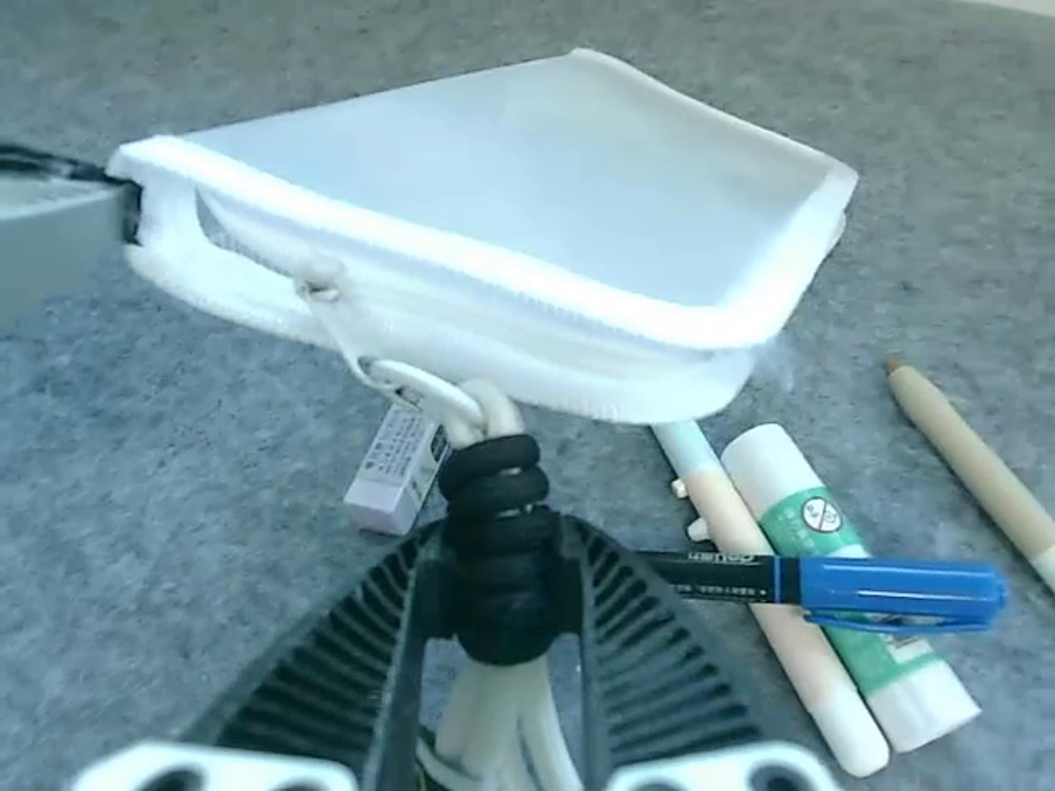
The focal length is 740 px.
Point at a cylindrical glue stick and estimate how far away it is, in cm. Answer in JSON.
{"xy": [800, 503], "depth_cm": 18.5}
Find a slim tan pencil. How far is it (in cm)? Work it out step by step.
Position in the image: (973, 470)
Edge pixels: (963, 483), (997, 455)
Size in pixels = √((997 - 963)² + (483 - 455)²) = 44 px
True size ≈ 1.2 cm
Distance from the camera = focal length × true size / size in pixels = 740 × 1.2 / 44 = 20.2 cm
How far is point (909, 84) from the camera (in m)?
0.321
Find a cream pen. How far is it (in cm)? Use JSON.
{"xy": [709, 488], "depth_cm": 19.7}
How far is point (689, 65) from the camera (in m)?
0.342
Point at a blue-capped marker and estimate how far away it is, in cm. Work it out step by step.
Position in the image: (825, 584)
Edge pixels: (820, 621), (823, 557)
Size in pixels = √((823 - 820)² + (621 - 557)²) = 64 px
True size ≈ 1.4 cm
Distance from the camera = focal length × true size / size in pixels = 740 × 1.4 / 64 = 16.2 cm
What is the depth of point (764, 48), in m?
0.346
